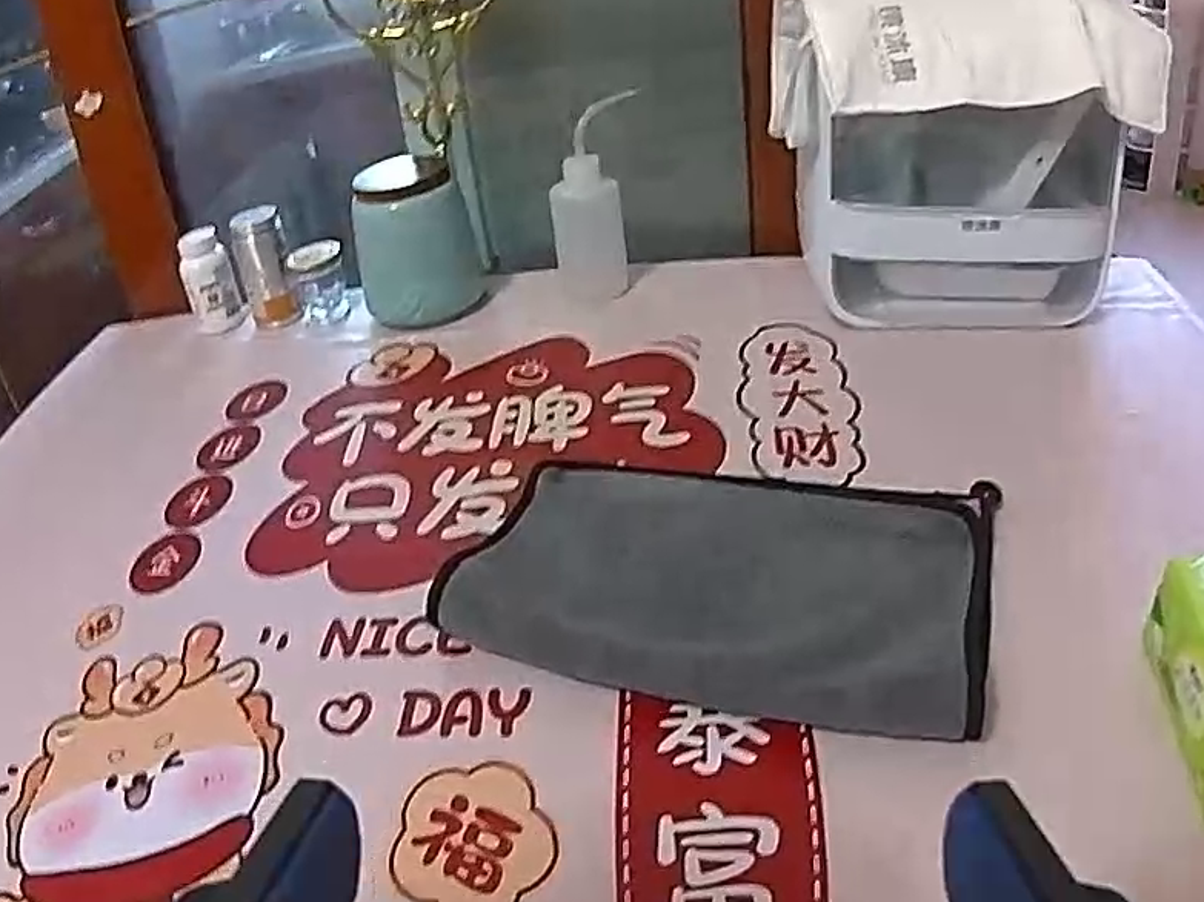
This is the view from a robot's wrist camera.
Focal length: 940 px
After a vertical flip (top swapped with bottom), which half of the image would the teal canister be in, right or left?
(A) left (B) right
(A) left
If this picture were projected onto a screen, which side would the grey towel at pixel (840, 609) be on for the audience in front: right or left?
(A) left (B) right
(B) right
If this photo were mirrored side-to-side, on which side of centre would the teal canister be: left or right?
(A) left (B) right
(B) right
